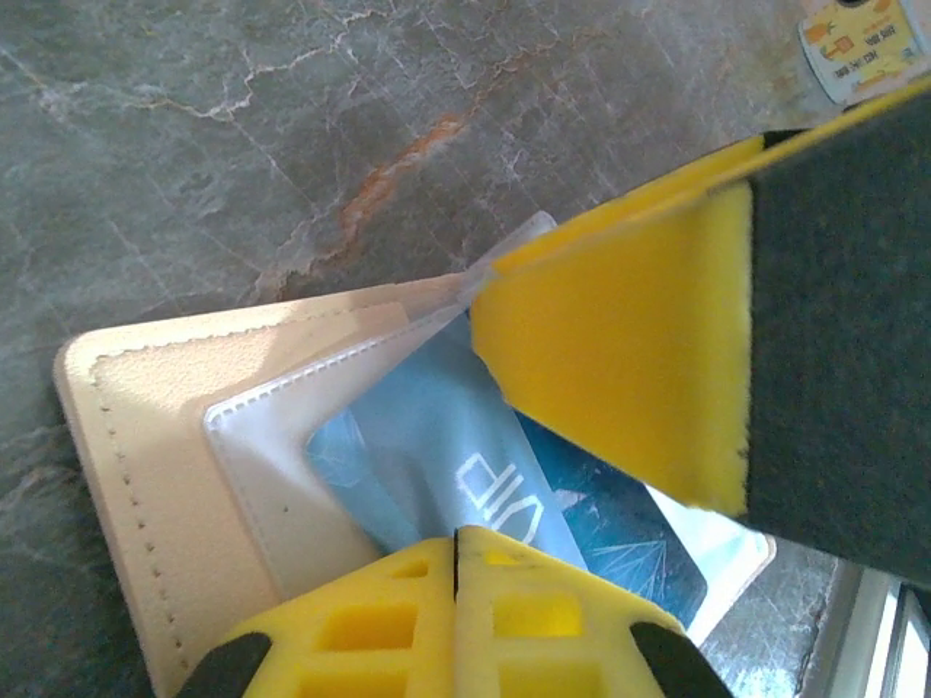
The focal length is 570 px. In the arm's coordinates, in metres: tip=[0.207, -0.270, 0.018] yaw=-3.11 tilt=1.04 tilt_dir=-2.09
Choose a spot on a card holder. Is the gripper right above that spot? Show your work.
Card holder: at (146, 422)
Where the gripper would land: (465, 562)
Gap right in the picture ≈ -0.048 m
Gap up in the picture ≈ 0.018 m
Picture right, in the arm's axes = (cos(yaw), sin(yaw)) = (cos(-3.11), sin(-3.11)) = (-1.000, -0.032)
Picture up, in the arm's axes = (-sin(yaw), cos(yaw)) = (0.032, -1.000)
Move = gap right × picture right + gap up × picture up = -0.048 × (-1.000, -0.032) + 0.018 × (0.032, -1.000) = (0.049, -0.016) m
Target = tip + move = (0.207, -0.270) + (0.049, -0.016) = (0.256, -0.286) m
Distance to move = √(0.049² + (-0.016)²) = 0.052 m
Lined up (within 0.02 m)? 0.052 ≥ 0.02, so no
